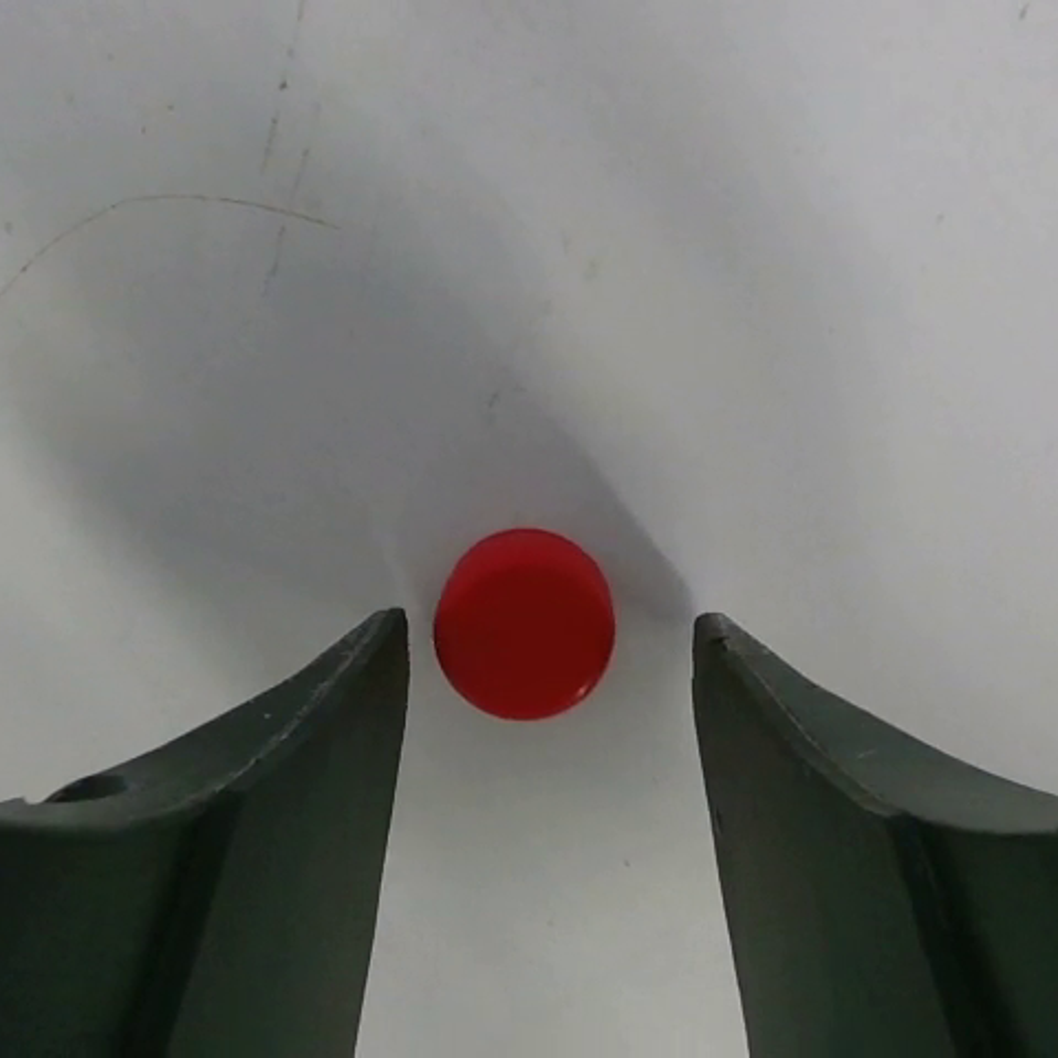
Could a parallel gripper set to 66 mm close around the red cap at (525, 622)?
A) No
B) Yes
B)
distance camera the red cap at (525, 622)
A) 143 mm
B) 76 mm
A)
